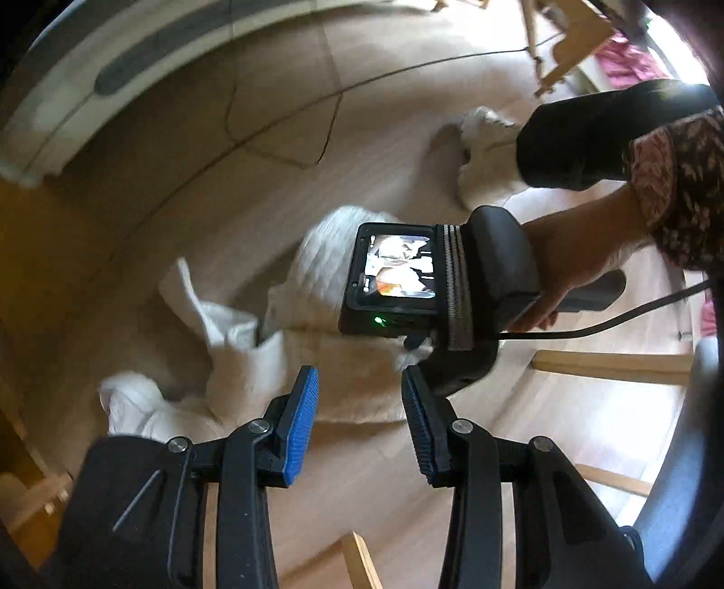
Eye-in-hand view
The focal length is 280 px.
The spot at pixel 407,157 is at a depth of 45.5 centimeters.
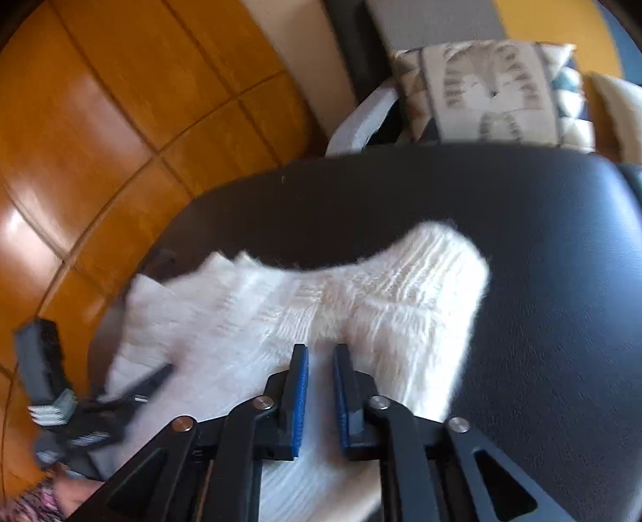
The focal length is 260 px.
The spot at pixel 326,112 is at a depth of 113.3 centimeters.
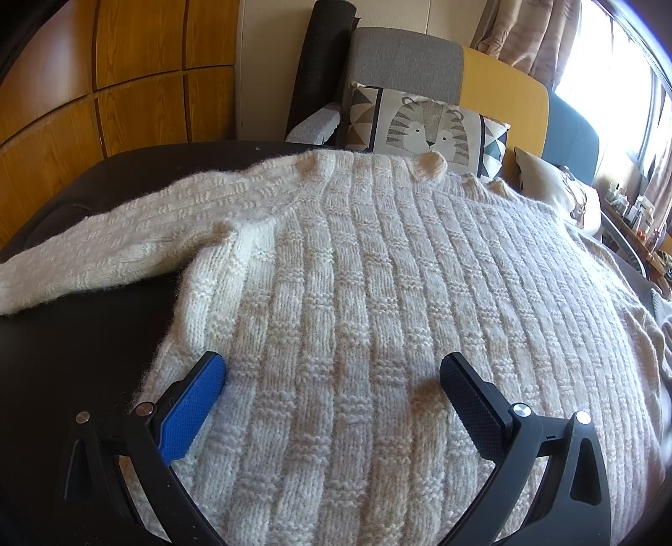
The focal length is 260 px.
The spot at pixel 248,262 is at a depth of 14.5 centimeters.
